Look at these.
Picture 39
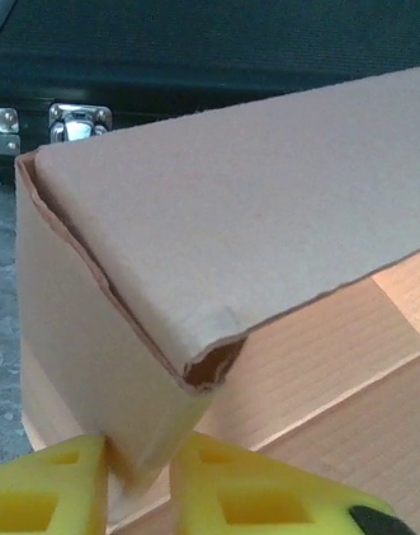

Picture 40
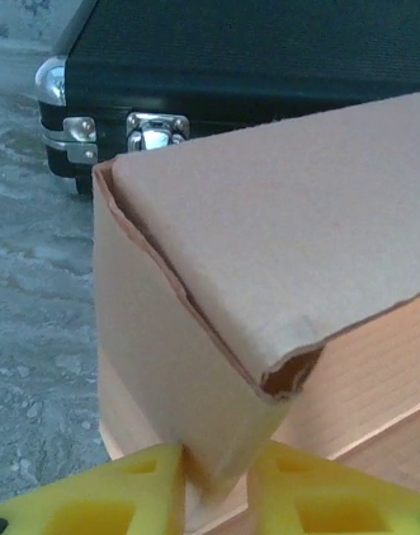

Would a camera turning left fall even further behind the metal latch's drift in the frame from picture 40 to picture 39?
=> no
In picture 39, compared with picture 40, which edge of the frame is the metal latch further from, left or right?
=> right
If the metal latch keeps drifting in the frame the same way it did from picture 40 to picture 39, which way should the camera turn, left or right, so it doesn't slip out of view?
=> left
